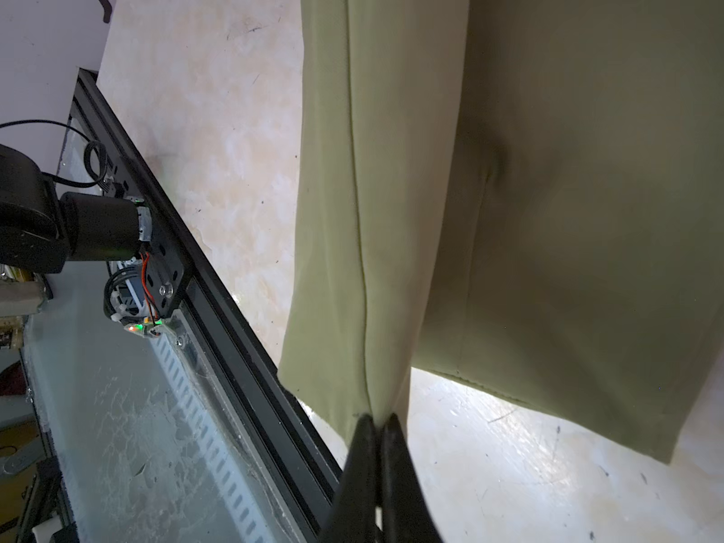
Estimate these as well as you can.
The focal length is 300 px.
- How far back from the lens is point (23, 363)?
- About 0.677 m.
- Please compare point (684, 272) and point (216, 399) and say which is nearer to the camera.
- Point (684, 272).
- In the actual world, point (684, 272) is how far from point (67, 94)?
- About 0.733 m.
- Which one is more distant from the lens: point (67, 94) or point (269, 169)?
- Point (67, 94).
